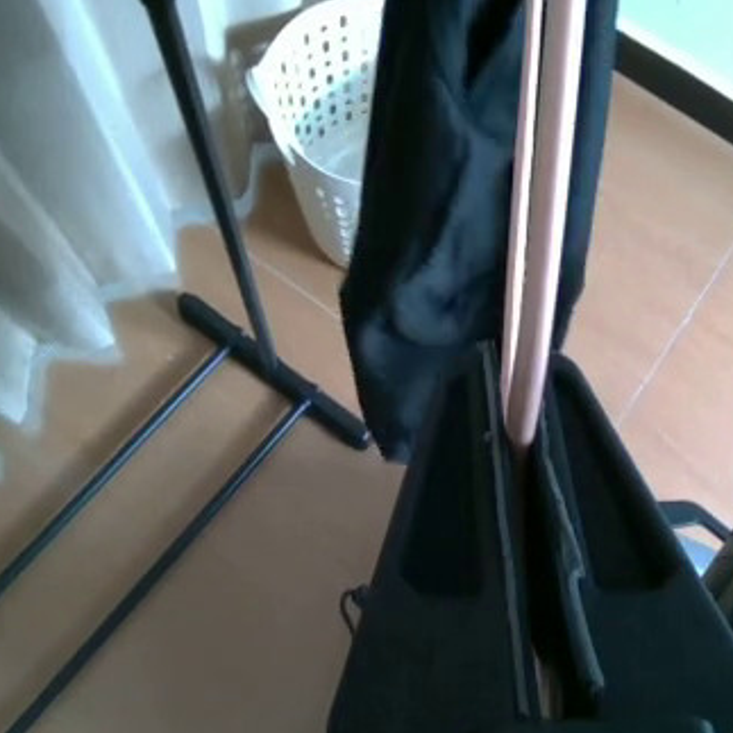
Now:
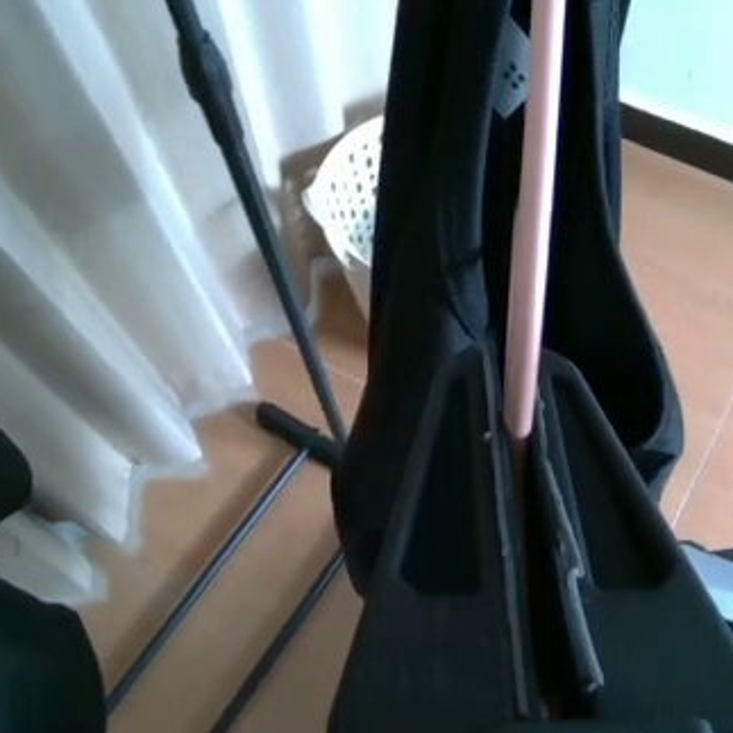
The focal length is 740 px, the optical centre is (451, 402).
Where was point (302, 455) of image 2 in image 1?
[223, 353]
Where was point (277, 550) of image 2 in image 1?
[187, 450]
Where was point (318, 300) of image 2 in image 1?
[256, 188]
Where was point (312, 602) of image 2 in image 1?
[219, 505]
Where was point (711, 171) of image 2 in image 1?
[683, 109]
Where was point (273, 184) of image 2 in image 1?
[215, 57]
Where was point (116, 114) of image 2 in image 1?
out of view
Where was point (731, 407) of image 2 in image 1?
[665, 358]
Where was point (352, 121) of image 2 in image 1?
out of view
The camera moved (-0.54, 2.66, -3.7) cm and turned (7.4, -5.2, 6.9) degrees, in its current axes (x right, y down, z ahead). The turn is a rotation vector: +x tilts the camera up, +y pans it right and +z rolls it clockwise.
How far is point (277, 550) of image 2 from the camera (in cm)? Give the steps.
In image 1: (187, 450)
Lens distortion: small
Without the rotation = (187, 450) rotated by (-7.4, 5.2, -6.9) degrees = (269, 572)
Shift in y = 572 − 550 = 22 px
Pixels from centre = 572 − 402 = 170 px
Depth = (focal length × move down − pixels from centre × move ahead) / shift = (740 × 2.66 − 170 × (-3.7)) / 22 = (1968.4 − (-629)) / 22 = 2597.4 / 22 = 118.1 cm
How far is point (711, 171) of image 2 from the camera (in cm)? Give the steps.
In image 1: (683, 109)
Lens distortion: small
Without the rotation = (683, 109) rotated by (-7.4, 5.2, -6.9) degrees = (716, 179)
Shift in y = 179 − 171 = 8 px, too small to triangulate
Depth by eye ≈ 156.9 cm
